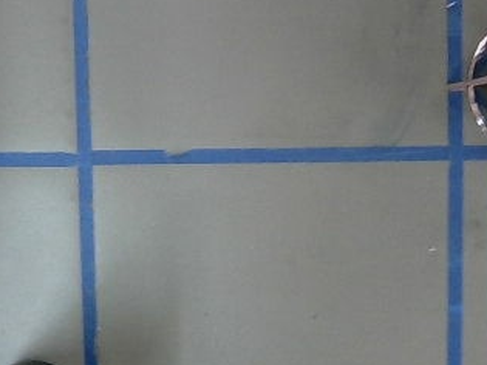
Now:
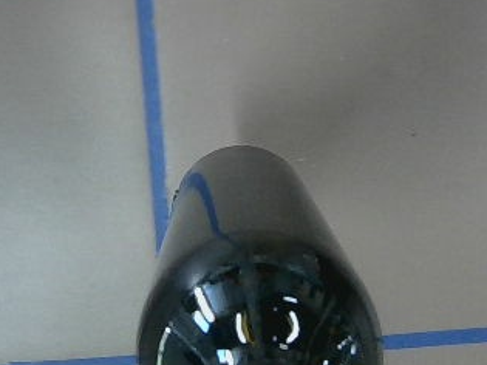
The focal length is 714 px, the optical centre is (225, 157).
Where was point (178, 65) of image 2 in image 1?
[111, 243]
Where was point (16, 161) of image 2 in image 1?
out of view
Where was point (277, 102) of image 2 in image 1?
[194, 280]
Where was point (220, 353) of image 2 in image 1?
out of view
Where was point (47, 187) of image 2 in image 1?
out of view
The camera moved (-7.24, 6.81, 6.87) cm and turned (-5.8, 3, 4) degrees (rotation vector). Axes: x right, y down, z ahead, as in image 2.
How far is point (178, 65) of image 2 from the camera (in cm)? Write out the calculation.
In image 1: (111, 243)
Lens distortion: small
Without the rotation = (111, 243) rotated by (5.8, -3, -4) degrees = (77, 180)
Shift in y = 180 - 65 = 115 px
Pixels from centre = 180 - 157 = 23 px
Depth = (focal length * move down - pixels from centre * move ahead) / shift = (714 * 6.81 - 23 * 6.87) / 115 = (4862.34 - 158.01) / 115 = 4704.33 / 115 = 40.9 cm
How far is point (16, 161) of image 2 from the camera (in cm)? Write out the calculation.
In image 1: out of view, so can't triangulate
Depth ~ 42.4 cm
